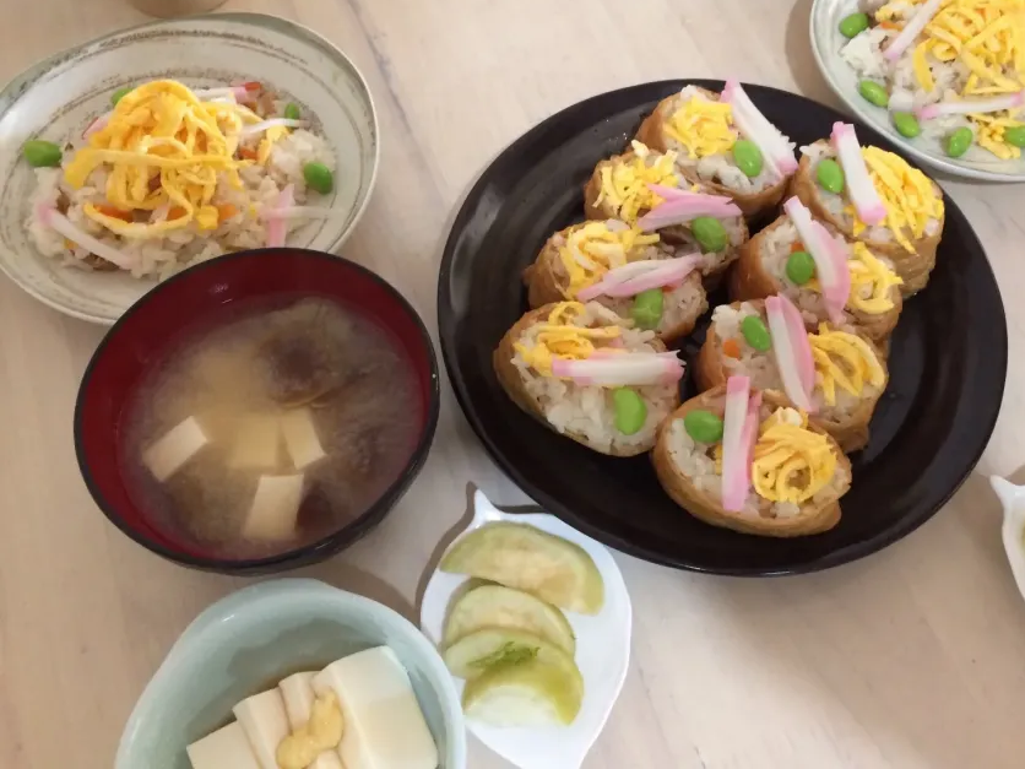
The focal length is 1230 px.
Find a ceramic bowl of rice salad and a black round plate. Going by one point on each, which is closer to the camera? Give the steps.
Ceramic bowl of rice salad: at (985, 49), depth: about 59.2 cm
Black round plate: at (629, 492), depth: about 47.9 cm
Comparison: 47.9 < 59.2
Closer to the camera: black round plate
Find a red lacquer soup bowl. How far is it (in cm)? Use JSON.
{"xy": [211, 312], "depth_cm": 45.9}
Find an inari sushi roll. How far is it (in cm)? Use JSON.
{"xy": [752, 462], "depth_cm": 46.6}
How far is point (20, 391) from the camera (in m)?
0.503
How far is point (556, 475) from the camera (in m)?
0.471
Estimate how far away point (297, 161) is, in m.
0.535
